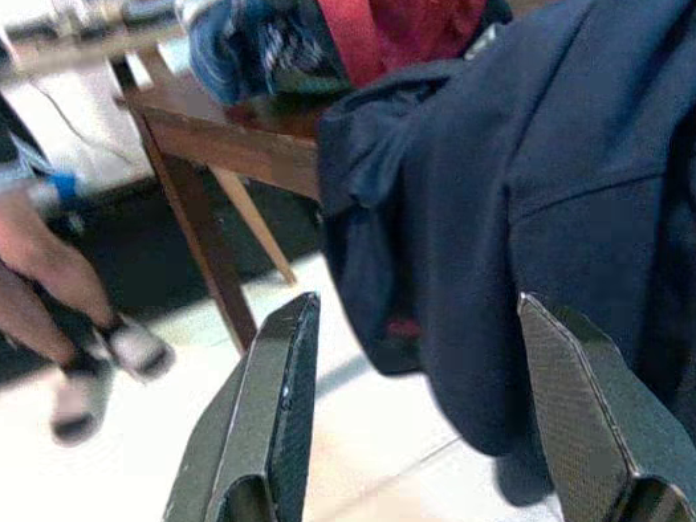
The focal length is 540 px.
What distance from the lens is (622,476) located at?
6.9 centimetres

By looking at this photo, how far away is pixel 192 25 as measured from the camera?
1.603ft

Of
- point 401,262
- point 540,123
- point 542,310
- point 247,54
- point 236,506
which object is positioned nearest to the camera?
point 236,506

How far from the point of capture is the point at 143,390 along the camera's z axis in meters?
1.260

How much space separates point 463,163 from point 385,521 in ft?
2.504

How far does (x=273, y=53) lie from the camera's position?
1.529 ft

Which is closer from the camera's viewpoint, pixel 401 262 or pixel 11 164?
pixel 401 262

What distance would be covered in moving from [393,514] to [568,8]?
2.704 feet

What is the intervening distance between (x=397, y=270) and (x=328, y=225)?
0.063 metres

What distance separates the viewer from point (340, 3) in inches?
14.96

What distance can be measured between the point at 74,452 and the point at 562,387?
4.189 ft

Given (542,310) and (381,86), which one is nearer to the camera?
(542,310)

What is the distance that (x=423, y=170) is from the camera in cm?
29.0

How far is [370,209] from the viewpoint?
0.326 metres

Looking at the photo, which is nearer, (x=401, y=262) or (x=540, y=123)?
(x=540, y=123)

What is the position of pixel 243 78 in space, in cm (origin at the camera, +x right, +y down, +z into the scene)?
(-9.7, -17.0, 49.9)

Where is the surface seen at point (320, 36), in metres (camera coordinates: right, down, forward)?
(-0.021, -0.173, 0.408)

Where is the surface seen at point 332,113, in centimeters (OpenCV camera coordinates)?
(-1.1, -10.5, 38.0)

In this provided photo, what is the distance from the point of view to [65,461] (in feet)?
3.750

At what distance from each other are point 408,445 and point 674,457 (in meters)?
0.955

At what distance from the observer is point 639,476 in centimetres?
6.7

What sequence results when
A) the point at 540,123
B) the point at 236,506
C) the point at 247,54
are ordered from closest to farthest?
1. the point at 236,506
2. the point at 540,123
3. the point at 247,54

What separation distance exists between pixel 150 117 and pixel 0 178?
18.55 inches
